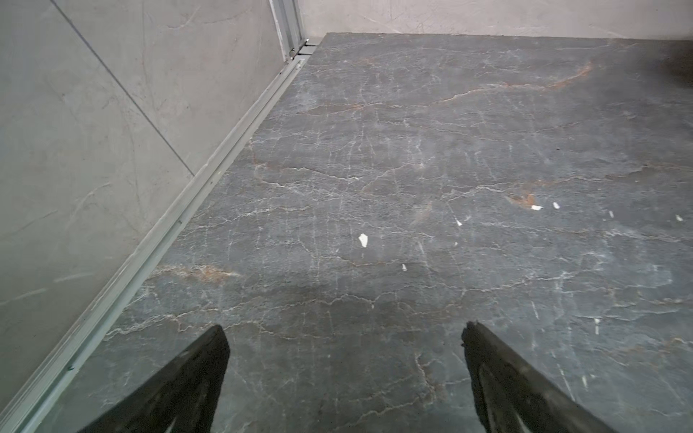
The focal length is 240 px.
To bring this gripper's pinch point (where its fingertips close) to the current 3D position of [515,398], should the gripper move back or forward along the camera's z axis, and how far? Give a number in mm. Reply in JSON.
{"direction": "back", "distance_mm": 26}

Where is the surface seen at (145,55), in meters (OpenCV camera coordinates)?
(-0.201, -0.142, 0.243)

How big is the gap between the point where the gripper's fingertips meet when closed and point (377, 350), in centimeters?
5.2

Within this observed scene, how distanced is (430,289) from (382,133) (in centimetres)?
14.7

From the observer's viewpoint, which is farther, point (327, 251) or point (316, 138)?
point (316, 138)

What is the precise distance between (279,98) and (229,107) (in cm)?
9.3

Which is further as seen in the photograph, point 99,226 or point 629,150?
point 99,226

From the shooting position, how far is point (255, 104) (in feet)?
1.203

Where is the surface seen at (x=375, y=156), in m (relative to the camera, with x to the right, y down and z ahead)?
(0.028, -0.043, 0.223)

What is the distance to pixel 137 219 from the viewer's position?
0.252 meters

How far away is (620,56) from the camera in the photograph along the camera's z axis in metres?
0.274

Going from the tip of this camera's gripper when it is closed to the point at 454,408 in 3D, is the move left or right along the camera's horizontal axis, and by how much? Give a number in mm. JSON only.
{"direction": "right", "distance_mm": 54}

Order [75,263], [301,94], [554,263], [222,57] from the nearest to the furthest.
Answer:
[554,263]
[75,263]
[301,94]
[222,57]

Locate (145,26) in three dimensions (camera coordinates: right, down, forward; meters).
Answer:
(-0.199, -0.168, 0.240)

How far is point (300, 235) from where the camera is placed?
18.5cm

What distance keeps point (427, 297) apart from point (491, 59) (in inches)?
11.75

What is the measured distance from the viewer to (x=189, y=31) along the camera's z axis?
280 mm

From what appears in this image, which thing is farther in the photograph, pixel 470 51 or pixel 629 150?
pixel 470 51

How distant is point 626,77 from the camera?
0.252m

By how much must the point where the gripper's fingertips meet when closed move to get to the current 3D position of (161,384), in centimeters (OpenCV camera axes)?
(-5.1, -0.5, -2.9)

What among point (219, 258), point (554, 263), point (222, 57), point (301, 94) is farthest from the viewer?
point (222, 57)

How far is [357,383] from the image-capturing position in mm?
129

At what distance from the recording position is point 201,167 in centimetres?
31.5

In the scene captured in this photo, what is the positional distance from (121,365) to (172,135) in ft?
0.730

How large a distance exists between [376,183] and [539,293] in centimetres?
12.8

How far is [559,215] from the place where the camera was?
6.77 inches
